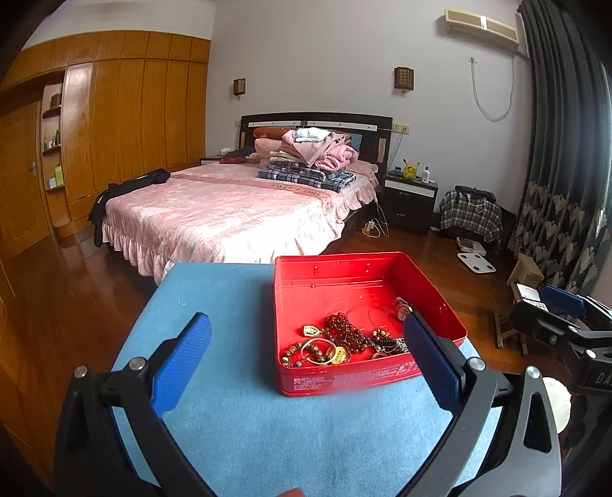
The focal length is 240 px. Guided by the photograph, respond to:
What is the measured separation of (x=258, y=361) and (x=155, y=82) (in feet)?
11.699

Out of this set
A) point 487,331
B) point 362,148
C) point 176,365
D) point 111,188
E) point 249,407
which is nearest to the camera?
point 176,365

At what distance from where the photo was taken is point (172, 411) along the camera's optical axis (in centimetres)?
20.0

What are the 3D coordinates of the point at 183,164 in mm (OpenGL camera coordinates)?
(-1866, 1299, -3022)

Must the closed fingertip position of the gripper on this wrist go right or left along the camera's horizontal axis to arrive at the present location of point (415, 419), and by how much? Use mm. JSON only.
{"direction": "right", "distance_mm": 129}

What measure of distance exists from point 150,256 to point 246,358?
2.816 feet

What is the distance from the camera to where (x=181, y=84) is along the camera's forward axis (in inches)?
94.42

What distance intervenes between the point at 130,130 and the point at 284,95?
6.613 ft

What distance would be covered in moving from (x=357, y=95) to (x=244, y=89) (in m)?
1.566

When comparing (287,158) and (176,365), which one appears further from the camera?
(287,158)

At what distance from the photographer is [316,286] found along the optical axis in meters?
0.442

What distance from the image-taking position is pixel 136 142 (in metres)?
2.205

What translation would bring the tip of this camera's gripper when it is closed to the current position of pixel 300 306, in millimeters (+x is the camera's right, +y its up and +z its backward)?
(-13, -59, -262)

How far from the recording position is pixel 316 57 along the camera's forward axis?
2.004 meters

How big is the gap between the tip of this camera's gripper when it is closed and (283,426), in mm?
180

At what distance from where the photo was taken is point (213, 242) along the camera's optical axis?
0.698 m

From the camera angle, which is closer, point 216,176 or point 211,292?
point 211,292

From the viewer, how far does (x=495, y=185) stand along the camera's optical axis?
172.0cm

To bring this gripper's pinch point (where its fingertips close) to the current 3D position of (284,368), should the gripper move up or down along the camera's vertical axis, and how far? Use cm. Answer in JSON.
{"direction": "down", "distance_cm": 8.1}

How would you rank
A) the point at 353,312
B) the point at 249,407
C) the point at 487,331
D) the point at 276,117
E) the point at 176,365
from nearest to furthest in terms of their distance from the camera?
1. the point at 176,365
2. the point at 249,407
3. the point at 353,312
4. the point at 487,331
5. the point at 276,117

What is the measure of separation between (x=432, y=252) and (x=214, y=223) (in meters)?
1.612

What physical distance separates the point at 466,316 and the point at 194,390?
131.6 centimetres

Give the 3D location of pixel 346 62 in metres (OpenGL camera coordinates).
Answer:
(0.410, 2.024, -1.901)

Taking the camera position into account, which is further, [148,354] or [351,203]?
[351,203]

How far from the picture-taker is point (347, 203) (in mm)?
1526

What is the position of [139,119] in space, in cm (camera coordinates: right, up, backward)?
(-216.9, 170.7, -209.5)

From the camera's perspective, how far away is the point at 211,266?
494mm
